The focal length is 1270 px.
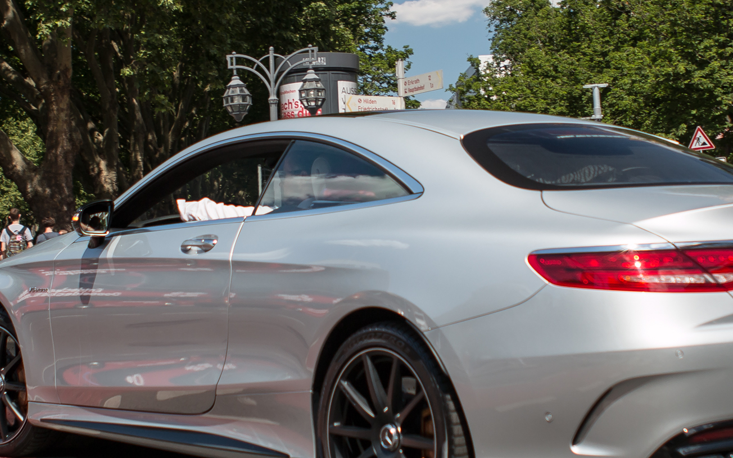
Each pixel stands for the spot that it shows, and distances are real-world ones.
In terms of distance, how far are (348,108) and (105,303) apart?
19.9m

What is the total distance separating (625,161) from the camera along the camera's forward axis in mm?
4530

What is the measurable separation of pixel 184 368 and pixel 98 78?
79.0 ft

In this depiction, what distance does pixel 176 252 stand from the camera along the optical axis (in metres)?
5.20

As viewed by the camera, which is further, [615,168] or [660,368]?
[615,168]

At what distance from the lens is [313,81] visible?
24851mm

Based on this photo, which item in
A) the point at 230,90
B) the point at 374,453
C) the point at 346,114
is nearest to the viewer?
the point at 374,453

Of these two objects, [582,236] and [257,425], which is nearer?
[582,236]

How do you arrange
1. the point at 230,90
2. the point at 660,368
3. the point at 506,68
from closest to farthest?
1. the point at 660,368
2. the point at 230,90
3. the point at 506,68

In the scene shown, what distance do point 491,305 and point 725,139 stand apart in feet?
109

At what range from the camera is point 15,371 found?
630 centimetres

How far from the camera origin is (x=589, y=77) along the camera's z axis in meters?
47.5

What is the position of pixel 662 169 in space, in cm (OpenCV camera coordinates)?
(106, -21, 450)

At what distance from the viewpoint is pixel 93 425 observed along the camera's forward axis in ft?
18.4

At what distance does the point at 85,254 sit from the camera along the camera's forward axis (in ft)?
19.0

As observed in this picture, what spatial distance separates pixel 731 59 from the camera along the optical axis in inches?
1313

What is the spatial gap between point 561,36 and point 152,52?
1526 inches

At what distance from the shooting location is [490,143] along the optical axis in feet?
14.8

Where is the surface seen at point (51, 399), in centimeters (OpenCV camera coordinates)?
(-145, 78, 592)

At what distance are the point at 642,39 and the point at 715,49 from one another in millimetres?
4132

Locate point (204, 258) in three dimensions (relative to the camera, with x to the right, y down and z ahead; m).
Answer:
(-0.64, 0.12, 5.03)

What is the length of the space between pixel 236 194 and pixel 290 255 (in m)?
0.69

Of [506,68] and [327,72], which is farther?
[506,68]
